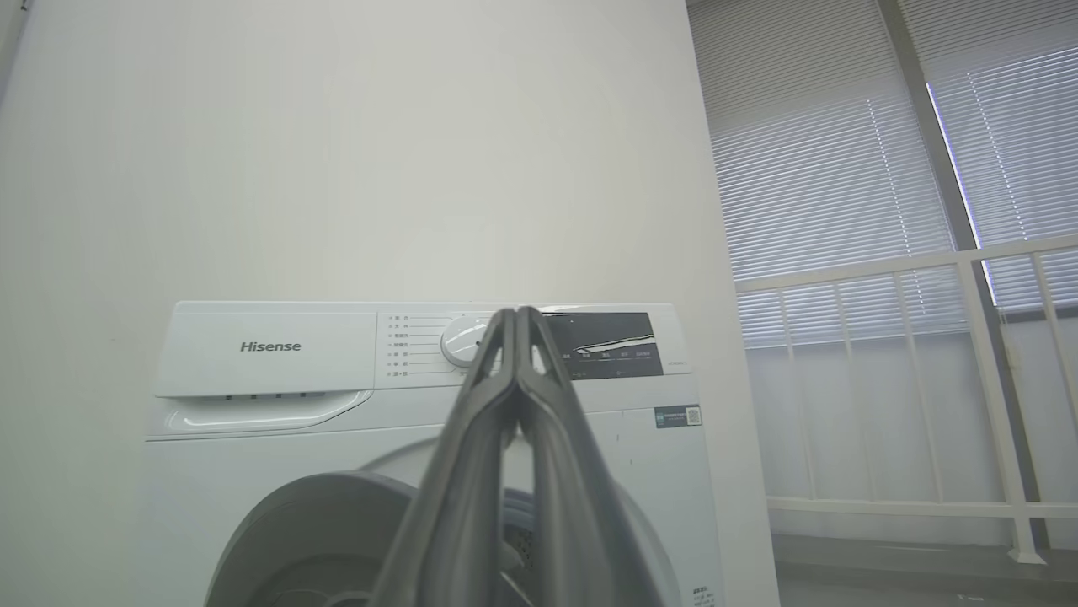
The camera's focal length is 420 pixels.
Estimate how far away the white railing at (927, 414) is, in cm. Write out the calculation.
Real size ~ 94.4 cm
Edge pixels: (906, 257), (941, 516)
Apparent size = sqrt((941 - 906)**2 + (516 - 257)**2) = 261 px
Distance = focal length * real size / apparent size = 420 * 94.4 / 261 = 151.9 cm
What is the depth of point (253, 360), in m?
0.41
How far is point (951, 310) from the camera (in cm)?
144.7
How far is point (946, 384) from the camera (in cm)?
143.8
